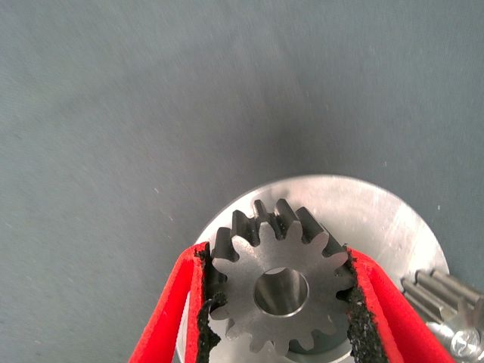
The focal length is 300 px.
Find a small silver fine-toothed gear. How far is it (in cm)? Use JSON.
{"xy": [281, 262], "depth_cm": 8.1}
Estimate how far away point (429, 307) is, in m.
0.13
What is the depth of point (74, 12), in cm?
13.1
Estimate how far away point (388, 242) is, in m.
0.15
